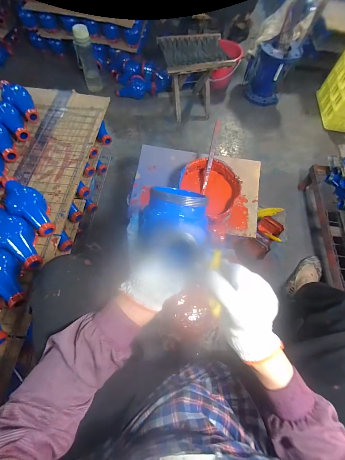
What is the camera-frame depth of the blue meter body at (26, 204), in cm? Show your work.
Edge pixels: (4, 189), (55, 227)
Physical size parallel to the image plane ≈ 18.1 cm
Apparent size = √((55 - 4)² + (227 - 189)²) = 64 px
Focal length ≈ 220 px
Distance from the camera = focal length × physical size / apparent size = 220 × 18.1 / 64 = 62.2 cm
